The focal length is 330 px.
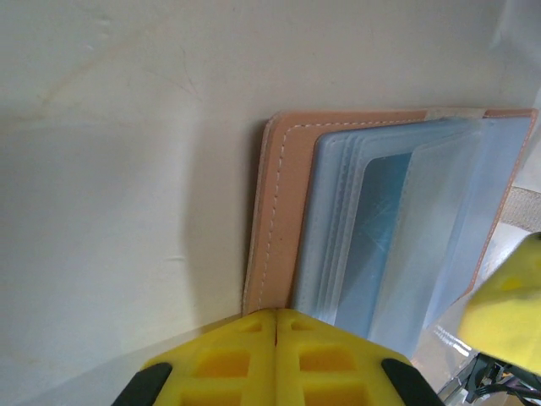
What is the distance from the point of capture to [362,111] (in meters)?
0.084

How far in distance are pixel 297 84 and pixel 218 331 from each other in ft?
0.193

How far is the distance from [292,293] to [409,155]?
0.055m

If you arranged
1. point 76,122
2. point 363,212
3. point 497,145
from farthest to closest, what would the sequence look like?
1. point 497,145
2. point 363,212
3. point 76,122

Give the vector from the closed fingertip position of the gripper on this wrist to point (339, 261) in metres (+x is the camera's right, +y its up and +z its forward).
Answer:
(0.018, 0.018, 0.001)

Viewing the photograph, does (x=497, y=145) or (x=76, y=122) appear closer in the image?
(x=76, y=122)

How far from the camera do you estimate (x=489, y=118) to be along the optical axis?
136mm

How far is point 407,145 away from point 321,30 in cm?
4.5

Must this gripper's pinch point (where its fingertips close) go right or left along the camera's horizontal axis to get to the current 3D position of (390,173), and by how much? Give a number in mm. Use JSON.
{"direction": "right", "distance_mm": 34}

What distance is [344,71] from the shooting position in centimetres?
8.0

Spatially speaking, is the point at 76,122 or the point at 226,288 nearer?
the point at 76,122

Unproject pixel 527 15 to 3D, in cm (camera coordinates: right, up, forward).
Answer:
(10.0, 7.3, 12.9)

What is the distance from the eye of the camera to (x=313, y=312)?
0.313ft

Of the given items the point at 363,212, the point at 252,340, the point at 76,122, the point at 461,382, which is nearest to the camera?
the point at 76,122

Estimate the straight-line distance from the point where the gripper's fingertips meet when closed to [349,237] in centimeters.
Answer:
3.2

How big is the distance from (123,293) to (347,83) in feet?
0.229

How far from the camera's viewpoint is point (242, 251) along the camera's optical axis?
81 mm

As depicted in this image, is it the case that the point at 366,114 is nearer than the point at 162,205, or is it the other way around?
the point at 162,205

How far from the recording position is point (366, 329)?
4.77 inches

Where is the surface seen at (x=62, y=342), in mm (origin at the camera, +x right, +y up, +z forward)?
(-39, -26, 61)

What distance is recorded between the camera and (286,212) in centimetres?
7.8

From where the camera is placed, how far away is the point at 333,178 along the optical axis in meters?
0.080

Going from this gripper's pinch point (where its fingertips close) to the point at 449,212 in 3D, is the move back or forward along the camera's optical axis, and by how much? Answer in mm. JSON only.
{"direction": "forward", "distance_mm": 52}

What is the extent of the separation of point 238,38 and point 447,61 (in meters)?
0.079

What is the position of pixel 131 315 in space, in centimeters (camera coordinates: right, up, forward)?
(-2.9, -2.3, 6.8)

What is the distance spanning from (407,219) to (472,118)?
0.162ft

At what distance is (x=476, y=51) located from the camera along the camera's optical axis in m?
0.115
